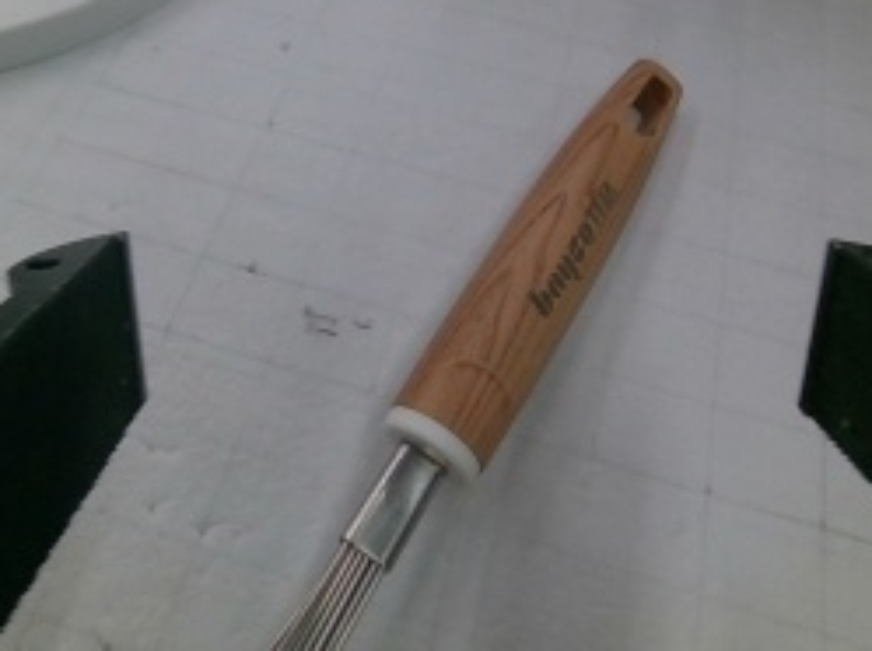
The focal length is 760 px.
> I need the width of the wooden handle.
2.1 cm.
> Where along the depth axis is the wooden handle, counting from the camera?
14.4 cm.
